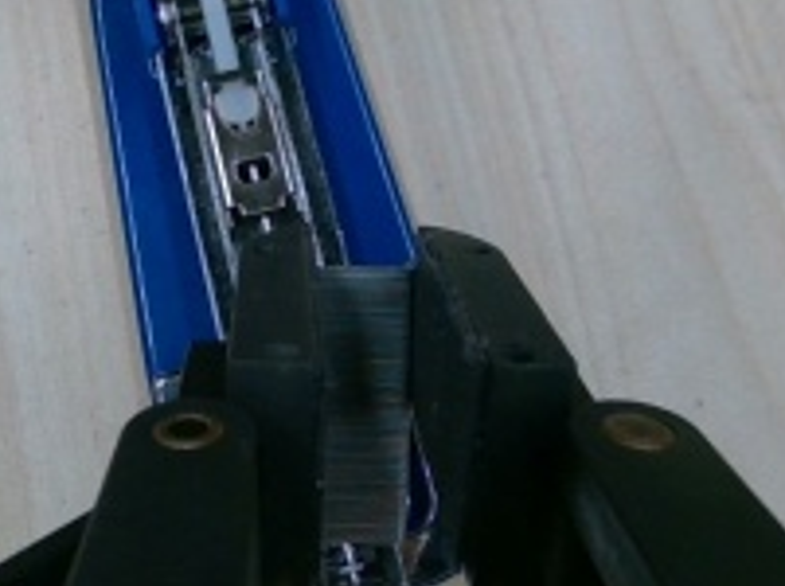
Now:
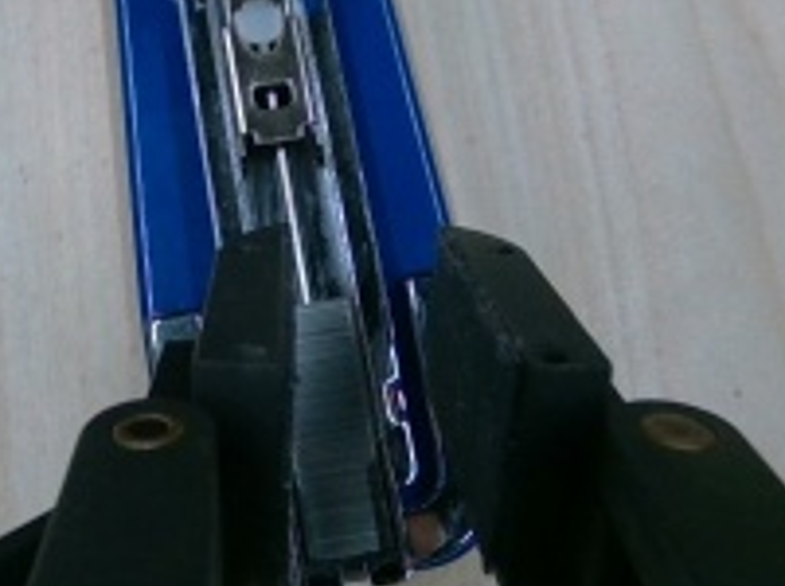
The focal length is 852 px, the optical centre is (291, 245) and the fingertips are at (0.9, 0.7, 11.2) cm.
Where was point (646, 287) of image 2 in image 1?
[608, 311]
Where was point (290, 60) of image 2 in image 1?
[268, 136]
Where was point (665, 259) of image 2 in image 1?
[624, 284]
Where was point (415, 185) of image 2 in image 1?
[389, 232]
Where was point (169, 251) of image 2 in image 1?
[168, 311]
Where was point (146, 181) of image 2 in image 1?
[141, 244]
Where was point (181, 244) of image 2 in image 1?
[179, 304]
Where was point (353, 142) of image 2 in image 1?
[330, 203]
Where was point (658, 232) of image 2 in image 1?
[616, 260]
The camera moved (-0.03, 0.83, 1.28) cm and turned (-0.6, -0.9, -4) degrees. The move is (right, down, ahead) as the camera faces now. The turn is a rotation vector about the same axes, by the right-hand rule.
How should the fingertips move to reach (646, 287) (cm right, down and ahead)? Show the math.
Same point in image 1: (608, 311)
Lens distortion: small
Without the rotation = (608, 311) rotated by (0.6, 0.9, 4) degrees = (618, 325)
Shift in y = 325 − 287 = 38 px
Pixels from centre = 325 − 245 = 80 px
Depth = (focal length × move down − pixels from centre × move ahead) / shift = (852 × 0.83 − 80 × 1.28) / 38 = (707.16 − 102.4) / 38 = 604.76 / 38 = 15.9 cm
Right of the camera = (x − centre x) × depth / focal length = (646 − 291) × 15.9 / 852 = 6.6 cm
Down from the camera = (y − centre y) × depth / focal length = (287 − 245) × 15.9 / 852 = 0.8 cm
From the fingertips = (right, down, depth) − fingertips = (6.6, 0.8, 15.9) − (0.9, 0.7, 11.2) = (5.7, 0.1, 4.7) cm
Between the fingers? no
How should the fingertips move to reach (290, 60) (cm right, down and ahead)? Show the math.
Same point in image 1: (268, 136)
Lens distortion: small
Without the rotation = (268, 136) rotated by (0.6, 0.9, 4) degrees = (289, 126)
Shift in y = 126 − 60 = 66 px
Pixels from centre = 126 − 245 = -119 px
Depth = (focal length × move down − pixels from centre × move ahead) / shift = (852 × 0.83 − (-119) × 1.28) / 66 = (707.16 − (-152.32)) / 66 = 859.48 / 66 = 13.0 cm
Right of the camera = (x − centre x) × depth / focal length = (290 − 291) × 13.0 / 852 = 0.0 cm
Down from the camera = (y − centre y) × depth / focal length = (60 − 245) × 13.0 / 852 = -2.8 cm
From the fingertips = (right, down, depth) − fingertips = (0.0, -2.8, 13.0) − (0.9, 0.7, 11.2) = (-0.9, -3.5, 1.8) cm
Between the fingers? no
